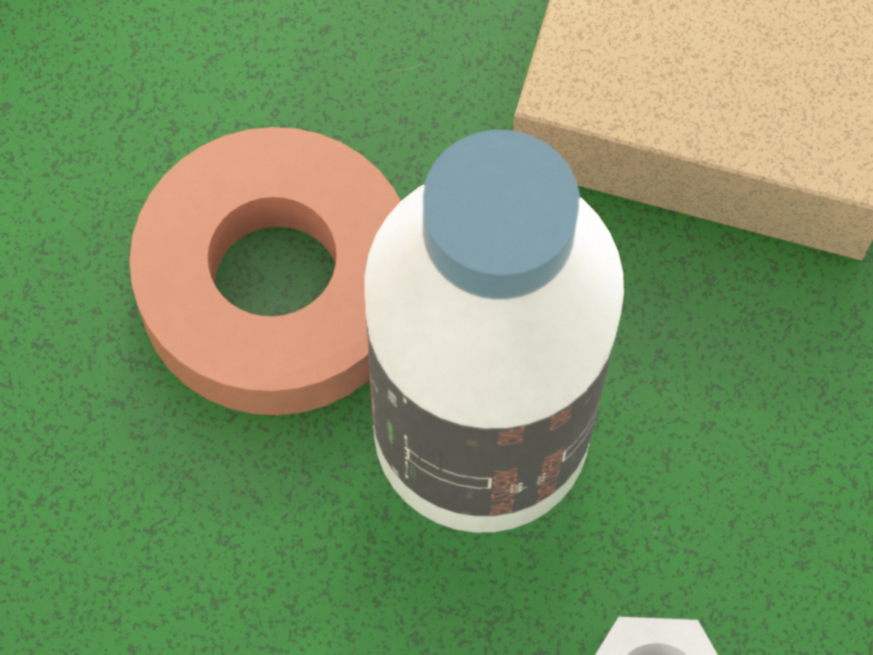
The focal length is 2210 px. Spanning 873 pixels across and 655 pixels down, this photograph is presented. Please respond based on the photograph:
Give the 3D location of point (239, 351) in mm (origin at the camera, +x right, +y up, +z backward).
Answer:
(-48, -6, -538)

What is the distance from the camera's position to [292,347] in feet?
1.766

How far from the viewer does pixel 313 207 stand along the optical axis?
1.808 feet

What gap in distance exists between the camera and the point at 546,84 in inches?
21.59

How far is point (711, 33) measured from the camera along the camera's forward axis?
554 mm

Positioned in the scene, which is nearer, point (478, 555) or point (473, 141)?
point (473, 141)

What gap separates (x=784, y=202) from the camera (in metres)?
0.548

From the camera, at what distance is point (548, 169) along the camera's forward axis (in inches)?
16.57

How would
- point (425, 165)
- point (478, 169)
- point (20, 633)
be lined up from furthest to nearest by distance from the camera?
1. point (425, 165)
2. point (20, 633)
3. point (478, 169)

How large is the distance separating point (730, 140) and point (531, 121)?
4.9 cm

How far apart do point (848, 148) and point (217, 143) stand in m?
0.158

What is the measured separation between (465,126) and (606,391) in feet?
0.267

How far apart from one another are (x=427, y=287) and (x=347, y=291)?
10.9 cm

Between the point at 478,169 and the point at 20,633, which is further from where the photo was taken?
the point at 20,633

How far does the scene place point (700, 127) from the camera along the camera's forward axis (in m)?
0.545

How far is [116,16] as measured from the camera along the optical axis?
591 millimetres

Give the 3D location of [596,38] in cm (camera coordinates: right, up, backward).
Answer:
(4.0, 7.2, -55.3)

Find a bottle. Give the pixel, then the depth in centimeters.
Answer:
(489, 333), 43.5 centimeters
